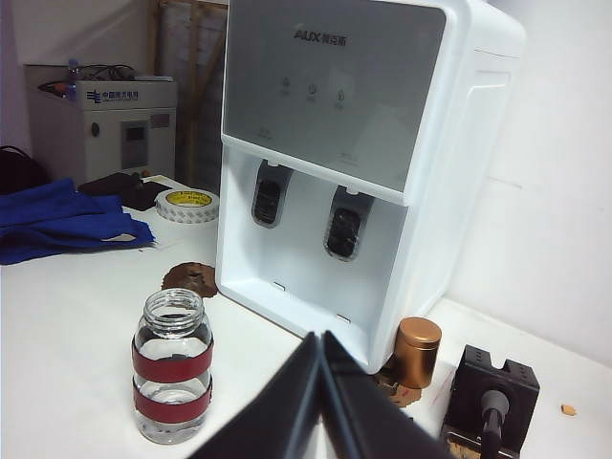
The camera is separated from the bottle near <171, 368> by 34 cm.
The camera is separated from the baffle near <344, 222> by 45 cm.
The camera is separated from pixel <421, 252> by 46 cm.
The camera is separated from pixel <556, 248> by 57 cm.
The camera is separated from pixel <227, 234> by 53 cm.
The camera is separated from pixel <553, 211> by 57 cm.
